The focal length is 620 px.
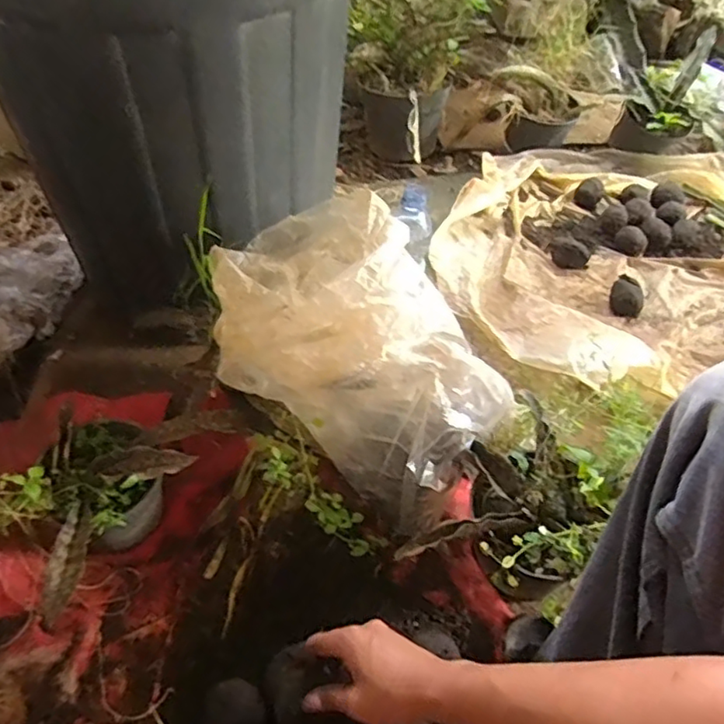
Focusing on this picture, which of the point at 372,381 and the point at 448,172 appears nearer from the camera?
the point at 372,381

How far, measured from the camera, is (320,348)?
60.9cm

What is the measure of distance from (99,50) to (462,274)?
0.610m

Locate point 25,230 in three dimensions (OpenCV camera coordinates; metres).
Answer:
(-0.580, -0.227, 1.060)

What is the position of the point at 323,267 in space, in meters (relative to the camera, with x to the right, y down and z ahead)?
(-0.044, -0.109, 0.709)

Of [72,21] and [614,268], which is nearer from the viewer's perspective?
[72,21]

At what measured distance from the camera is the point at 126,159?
25.85 inches

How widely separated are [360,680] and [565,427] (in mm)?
314

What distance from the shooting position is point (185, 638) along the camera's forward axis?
0.642m

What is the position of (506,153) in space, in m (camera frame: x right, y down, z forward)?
(0.288, -0.415, 1.224)

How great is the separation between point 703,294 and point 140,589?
3.182 feet

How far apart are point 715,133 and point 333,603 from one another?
1126mm

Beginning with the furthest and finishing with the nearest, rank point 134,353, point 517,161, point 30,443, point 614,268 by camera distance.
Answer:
1. point 517,161
2. point 614,268
3. point 134,353
4. point 30,443

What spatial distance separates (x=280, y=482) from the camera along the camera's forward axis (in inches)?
24.66

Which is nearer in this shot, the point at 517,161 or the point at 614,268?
the point at 614,268

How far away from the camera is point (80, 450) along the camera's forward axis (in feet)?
2.222

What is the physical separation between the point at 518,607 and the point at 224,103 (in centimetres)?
62.3

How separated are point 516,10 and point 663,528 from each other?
144.2cm

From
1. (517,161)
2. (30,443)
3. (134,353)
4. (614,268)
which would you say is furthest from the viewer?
(517,161)

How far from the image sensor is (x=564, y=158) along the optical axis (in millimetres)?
1239

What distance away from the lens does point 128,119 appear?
61.5 cm

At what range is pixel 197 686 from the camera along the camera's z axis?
60.9 centimetres

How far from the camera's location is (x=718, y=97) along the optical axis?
1.460 m
